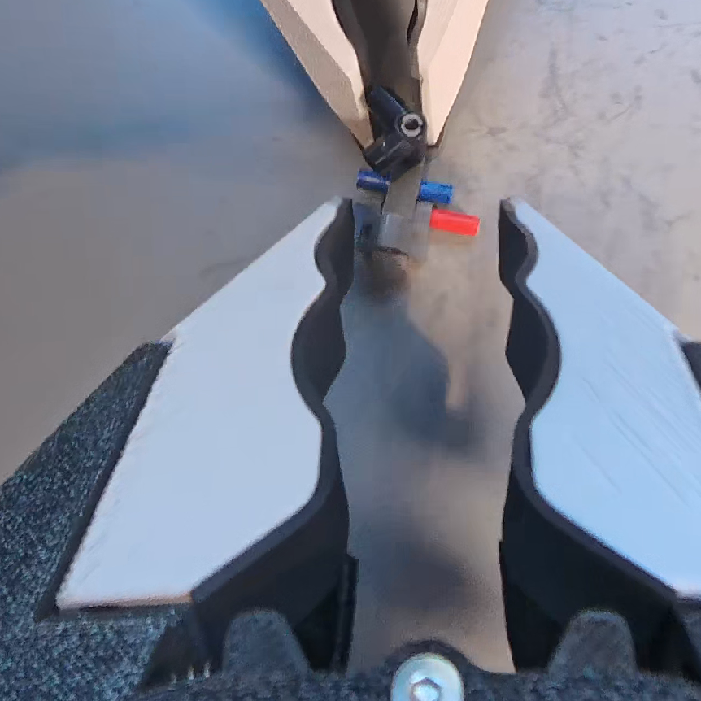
Which has the lower depth value, the surface at column 51, row 604 or the black connector seen at column 395, row 135? The surface at column 51, row 604.
Which is more close to camera, the surface at column 480, row 360 or the surface at column 642, row 452? The surface at column 642, row 452.
Please identify which of the surface at column 555, row 213 and the surface at column 692, row 472 is nearest the camera. The surface at column 692, row 472.
depth check: the surface at column 656, row 49 vs the surface at column 432, row 32, which is farther The surface at column 656, row 49.
What's the distance between the black connector seen at column 395, row 135 and the surface at column 656, row 49? Roughly is fine. 0.08 meters.
